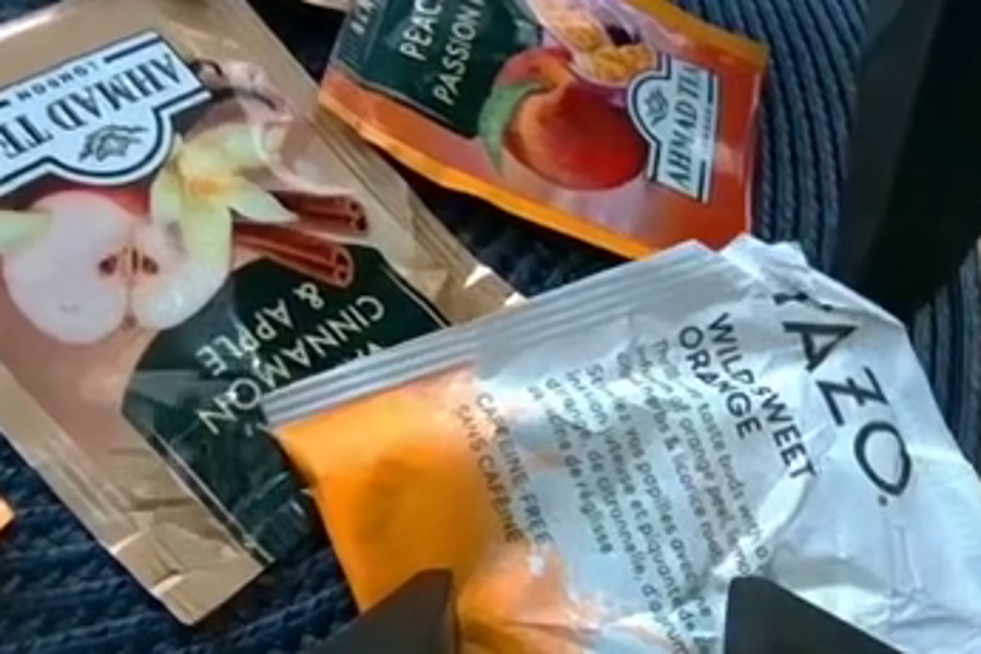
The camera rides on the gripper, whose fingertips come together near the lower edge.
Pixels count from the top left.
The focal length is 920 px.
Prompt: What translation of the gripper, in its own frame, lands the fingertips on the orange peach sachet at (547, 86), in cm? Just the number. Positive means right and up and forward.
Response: [-0.7, 6.2, 6.7]

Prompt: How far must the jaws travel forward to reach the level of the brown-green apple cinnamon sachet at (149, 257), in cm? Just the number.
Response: 2.0

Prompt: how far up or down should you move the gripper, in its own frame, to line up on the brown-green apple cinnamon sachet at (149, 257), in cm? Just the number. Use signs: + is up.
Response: 4.0

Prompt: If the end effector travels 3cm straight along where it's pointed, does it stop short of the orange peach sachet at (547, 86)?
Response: Yes

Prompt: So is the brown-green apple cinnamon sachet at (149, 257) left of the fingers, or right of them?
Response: left

